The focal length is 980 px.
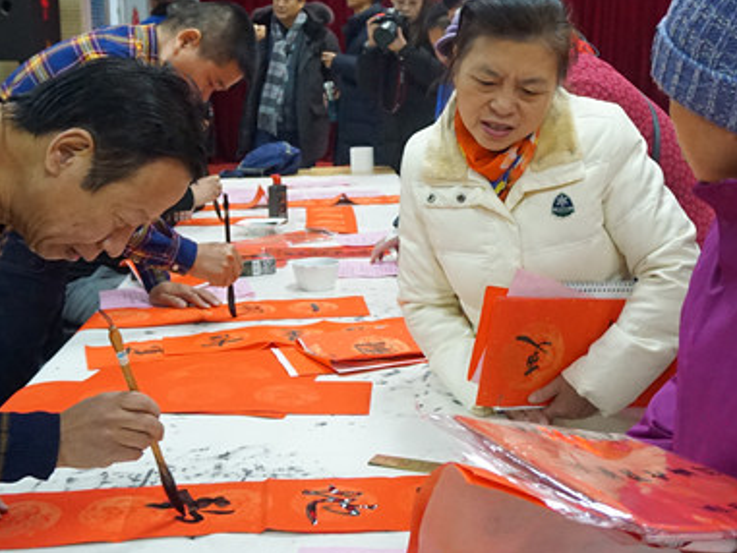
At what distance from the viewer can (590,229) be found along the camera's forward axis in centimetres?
151

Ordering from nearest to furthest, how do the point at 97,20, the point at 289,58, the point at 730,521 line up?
the point at 730,521 → the point at 289,58 → the point at 97,20

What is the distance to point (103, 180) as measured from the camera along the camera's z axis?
1.10m

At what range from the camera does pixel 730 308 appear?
93 centimetres

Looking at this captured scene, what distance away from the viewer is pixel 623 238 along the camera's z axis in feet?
4.96

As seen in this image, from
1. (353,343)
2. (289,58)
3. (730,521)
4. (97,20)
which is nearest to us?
(730,521)

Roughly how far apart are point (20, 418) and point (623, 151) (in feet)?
3.11

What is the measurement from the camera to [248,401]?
5.17ft

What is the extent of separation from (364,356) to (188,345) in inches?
14.2

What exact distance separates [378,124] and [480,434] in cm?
466

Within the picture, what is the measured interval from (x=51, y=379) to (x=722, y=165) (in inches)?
47.8

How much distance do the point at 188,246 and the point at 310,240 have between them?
0.78m

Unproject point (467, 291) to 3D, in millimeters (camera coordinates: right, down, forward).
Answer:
(155, 21, 1551)

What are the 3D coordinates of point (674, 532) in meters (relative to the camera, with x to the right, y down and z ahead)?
(0.21, 0.18, 0.70)

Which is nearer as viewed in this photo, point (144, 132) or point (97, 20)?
point (144, 132)

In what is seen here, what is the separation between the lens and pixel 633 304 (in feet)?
4.62

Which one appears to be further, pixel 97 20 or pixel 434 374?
pixel 97 20

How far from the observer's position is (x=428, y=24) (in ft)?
8.65

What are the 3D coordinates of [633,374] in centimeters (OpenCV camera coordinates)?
(37, 13, 138)

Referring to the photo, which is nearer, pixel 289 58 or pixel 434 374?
pixel 434 374

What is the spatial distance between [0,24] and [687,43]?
6383 mm

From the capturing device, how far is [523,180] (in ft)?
4.97

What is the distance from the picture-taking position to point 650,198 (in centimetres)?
150
